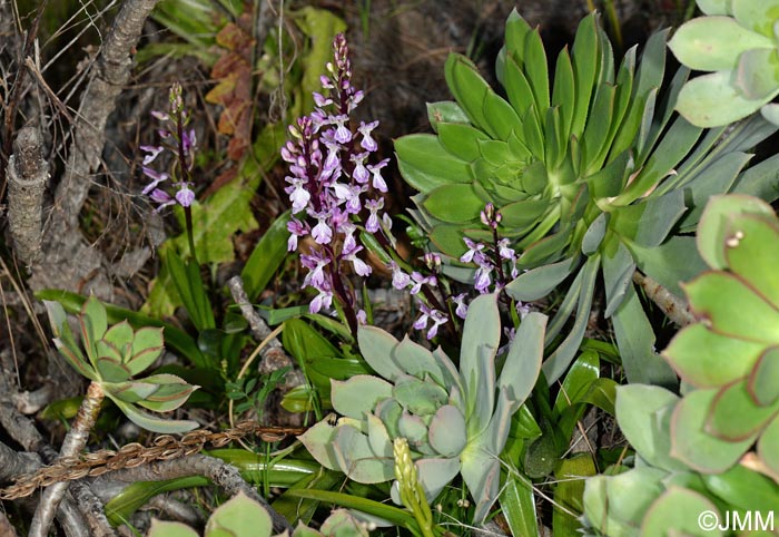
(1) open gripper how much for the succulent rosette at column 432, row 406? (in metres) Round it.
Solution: About 0.09 m
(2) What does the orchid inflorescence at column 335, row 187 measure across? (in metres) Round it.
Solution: About 0.04 m
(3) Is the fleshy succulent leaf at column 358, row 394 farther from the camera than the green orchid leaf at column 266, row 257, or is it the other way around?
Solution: The green orchid leaf
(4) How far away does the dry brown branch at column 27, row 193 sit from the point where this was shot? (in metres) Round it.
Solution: About 0.56 m
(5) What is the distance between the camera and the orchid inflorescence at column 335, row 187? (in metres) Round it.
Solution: About 0.53 m
